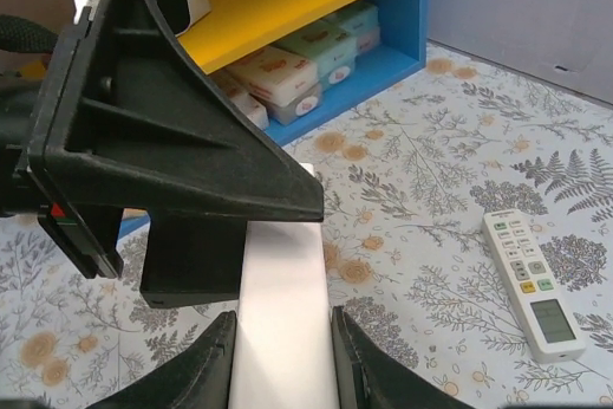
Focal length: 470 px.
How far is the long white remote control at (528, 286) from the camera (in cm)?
38.0
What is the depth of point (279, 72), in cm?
57.0
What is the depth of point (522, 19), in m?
0.575
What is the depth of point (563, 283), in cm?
39.9
